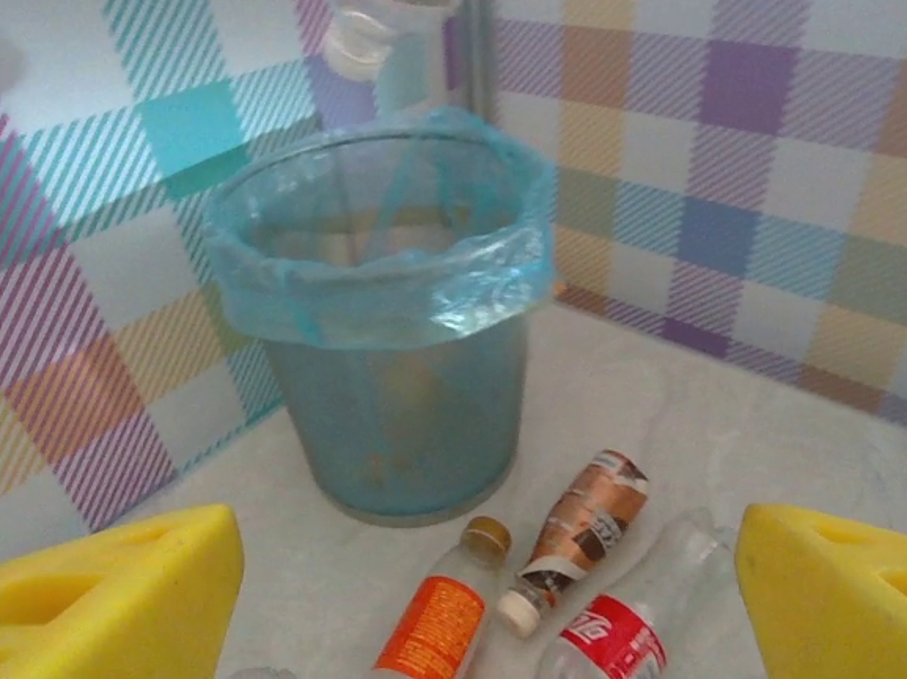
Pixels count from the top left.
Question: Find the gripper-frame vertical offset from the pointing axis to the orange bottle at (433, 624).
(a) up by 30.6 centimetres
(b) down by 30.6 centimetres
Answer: (b) down by 30.6 centimetres

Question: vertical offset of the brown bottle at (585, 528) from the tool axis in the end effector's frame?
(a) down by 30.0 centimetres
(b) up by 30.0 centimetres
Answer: (a) down by 30.0 centimetres

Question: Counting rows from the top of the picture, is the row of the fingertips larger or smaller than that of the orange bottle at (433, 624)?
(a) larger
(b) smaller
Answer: (b) smaller

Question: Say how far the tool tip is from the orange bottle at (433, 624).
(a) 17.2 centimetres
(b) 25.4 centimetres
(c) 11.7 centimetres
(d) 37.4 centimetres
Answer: (d) 37.4 centimetres

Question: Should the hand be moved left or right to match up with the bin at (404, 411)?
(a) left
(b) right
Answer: (a) left

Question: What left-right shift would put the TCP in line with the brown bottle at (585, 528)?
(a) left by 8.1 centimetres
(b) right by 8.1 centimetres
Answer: (b) right by 8.1 centimetres

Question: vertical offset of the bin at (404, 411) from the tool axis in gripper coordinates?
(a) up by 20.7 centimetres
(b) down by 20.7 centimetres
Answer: (b) down by 20.7 centimetres

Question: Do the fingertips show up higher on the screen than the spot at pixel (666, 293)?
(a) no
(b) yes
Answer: (a) no

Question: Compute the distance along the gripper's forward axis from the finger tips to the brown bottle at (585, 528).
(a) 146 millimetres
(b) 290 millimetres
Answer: (b) 290 millimetres

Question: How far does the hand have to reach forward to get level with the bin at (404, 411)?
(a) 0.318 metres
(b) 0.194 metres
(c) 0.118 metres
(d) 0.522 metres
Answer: (a) 0.318 metres

